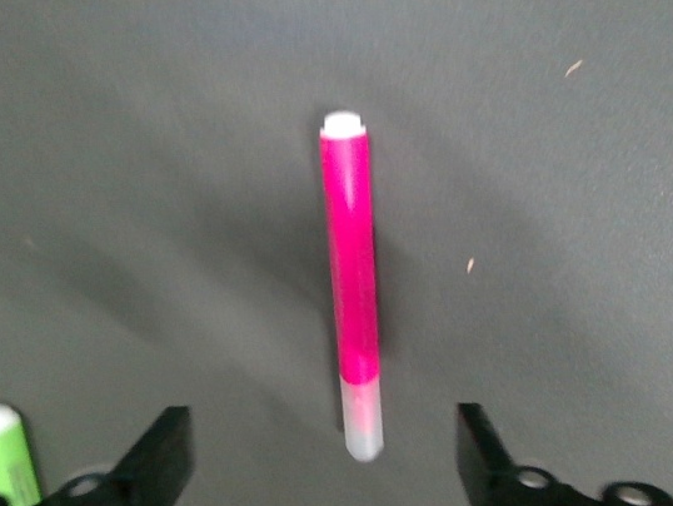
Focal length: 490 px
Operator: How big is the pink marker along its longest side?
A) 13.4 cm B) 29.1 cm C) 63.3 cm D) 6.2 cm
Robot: A
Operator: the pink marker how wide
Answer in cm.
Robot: 1.4 cm.
